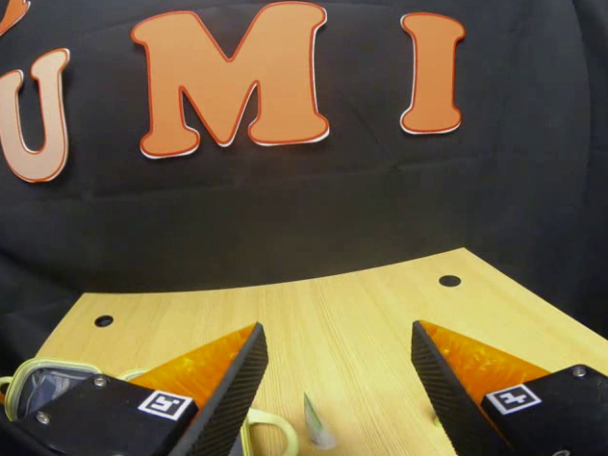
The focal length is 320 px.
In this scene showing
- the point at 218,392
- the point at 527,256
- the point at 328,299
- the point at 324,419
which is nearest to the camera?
the point at 218,392

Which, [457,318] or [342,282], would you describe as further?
[342,282]

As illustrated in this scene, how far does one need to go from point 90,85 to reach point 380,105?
599 millimetres

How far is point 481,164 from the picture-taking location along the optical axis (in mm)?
696

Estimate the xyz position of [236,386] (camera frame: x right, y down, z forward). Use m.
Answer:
(-0.027, 0.071, 0.105)

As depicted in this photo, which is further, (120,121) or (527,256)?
(527,256)

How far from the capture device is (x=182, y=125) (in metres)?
0.52

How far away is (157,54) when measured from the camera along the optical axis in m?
0.44

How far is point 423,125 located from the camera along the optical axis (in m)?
0.61

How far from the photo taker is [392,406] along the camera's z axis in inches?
15.87

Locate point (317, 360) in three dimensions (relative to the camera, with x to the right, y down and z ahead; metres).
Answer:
(0.021, 0.280, 0.530)

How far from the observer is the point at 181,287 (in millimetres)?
722

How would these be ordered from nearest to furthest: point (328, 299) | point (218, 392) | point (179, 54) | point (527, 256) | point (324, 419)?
point (218, 392)
point (324, 419)
point (179, 54)
point (328, 299)
point (527, 256)

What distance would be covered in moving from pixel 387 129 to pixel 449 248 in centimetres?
44.8

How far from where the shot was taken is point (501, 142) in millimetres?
674

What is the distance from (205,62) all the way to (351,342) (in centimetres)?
65.5

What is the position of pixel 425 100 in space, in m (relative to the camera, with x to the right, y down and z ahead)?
(0.262, -0.308, 0.581)

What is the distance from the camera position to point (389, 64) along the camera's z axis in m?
0.53

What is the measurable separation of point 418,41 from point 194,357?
0.69 metres

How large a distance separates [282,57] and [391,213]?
0.46 meters

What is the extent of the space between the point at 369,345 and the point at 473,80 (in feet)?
2.31

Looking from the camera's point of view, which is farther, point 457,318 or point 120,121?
point 457,318

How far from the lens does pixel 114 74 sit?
440 millimetres
